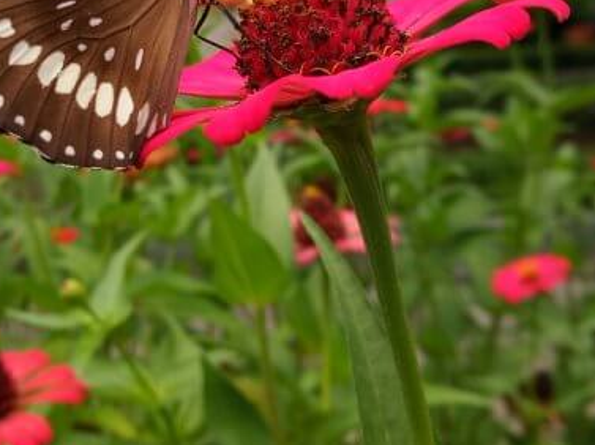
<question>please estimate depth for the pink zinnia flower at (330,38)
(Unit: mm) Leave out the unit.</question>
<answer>125</answer>
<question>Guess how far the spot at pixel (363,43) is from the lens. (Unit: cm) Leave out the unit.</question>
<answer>12.6</answer>
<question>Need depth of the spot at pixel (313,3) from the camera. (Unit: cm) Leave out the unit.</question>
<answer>12.7</answer>
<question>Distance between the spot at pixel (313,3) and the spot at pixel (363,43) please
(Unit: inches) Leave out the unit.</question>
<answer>0.3</answer>
